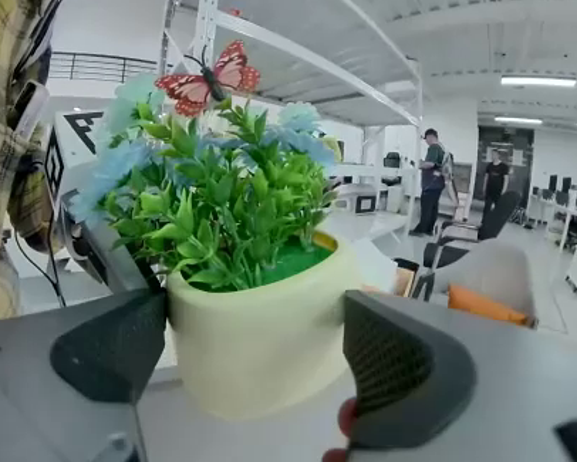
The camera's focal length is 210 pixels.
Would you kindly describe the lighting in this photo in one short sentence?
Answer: The room is brightly lit, with long white lights on the ceiling.
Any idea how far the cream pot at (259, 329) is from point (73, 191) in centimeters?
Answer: 16.2
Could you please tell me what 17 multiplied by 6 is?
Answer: 17 multiplied by 6 is 102.
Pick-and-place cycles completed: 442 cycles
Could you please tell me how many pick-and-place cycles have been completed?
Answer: 442 pick-and-place cycles have been completed.
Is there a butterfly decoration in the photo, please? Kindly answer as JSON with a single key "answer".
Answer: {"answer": "yes"}
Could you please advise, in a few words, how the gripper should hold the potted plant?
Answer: Gently, by its sides, kept upright
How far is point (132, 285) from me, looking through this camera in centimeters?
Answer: 11.0
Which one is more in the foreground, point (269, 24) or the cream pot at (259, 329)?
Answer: cream pot at (259, 329)
